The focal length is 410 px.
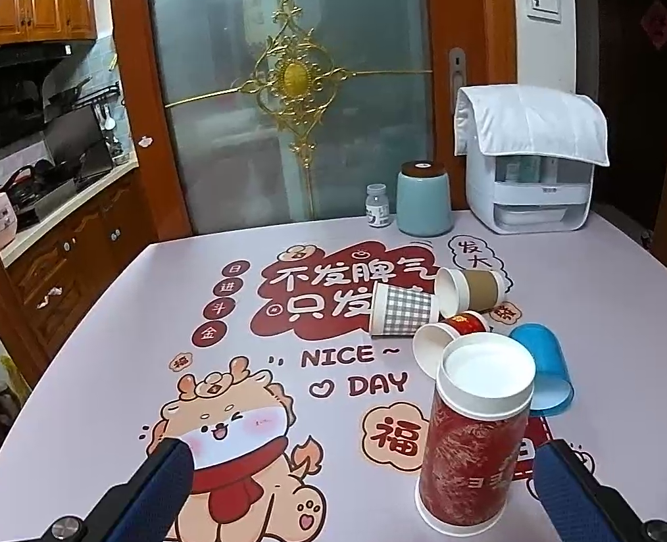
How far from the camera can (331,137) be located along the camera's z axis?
912 mm

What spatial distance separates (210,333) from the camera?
602mm

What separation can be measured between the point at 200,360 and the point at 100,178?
6.318ft

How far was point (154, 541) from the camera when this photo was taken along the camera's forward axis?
0.076m

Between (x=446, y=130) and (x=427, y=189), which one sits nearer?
(x=427, y=189)

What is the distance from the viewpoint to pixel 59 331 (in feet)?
4.652

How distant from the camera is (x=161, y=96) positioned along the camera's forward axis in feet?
2.713

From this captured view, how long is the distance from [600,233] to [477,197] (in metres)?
0.305

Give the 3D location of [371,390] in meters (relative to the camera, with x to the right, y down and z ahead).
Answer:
(0.044, 0.140, 0.462)

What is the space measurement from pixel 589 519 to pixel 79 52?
9.368ft

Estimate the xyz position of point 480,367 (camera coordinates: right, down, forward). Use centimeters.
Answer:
(9.3, 6.0, 23.9)

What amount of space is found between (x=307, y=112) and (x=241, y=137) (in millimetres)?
165

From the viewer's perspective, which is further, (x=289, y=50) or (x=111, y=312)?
(x=289, y=50)

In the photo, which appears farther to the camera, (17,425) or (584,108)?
(584,108)

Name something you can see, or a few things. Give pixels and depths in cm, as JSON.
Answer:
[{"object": "tall red cup", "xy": [471, 442], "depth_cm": 23.2}]

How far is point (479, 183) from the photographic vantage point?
2.596ft

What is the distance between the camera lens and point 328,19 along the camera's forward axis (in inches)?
30.57

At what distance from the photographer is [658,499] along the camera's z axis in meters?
0.258
